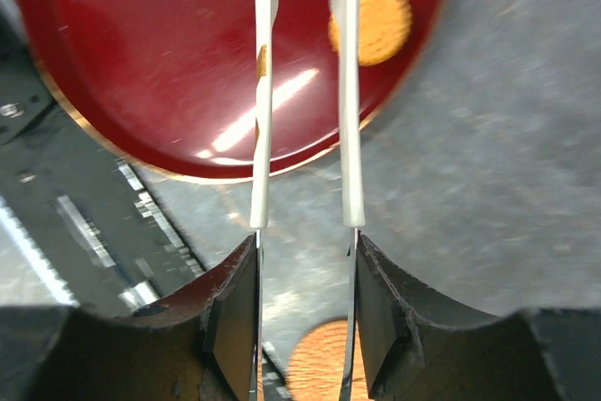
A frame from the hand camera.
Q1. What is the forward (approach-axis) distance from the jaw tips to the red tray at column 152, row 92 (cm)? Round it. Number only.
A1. 16

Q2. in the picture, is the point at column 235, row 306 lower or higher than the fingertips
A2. lower

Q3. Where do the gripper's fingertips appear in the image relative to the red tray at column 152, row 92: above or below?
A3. below

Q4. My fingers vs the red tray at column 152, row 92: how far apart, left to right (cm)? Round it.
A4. left 12

